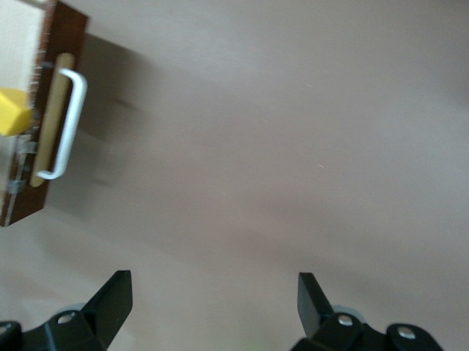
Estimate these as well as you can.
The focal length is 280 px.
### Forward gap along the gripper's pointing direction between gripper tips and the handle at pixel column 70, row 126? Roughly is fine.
Around 26 cm forward.

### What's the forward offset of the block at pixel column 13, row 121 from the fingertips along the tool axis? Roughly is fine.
Looks like 24 cm.

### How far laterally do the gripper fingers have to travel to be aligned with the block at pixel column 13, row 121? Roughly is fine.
Just about 29 cm to the left.

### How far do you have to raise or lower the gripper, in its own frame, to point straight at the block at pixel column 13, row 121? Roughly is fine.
You'd move 11 cm up.

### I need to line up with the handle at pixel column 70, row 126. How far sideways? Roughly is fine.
About 23 cm to the left.

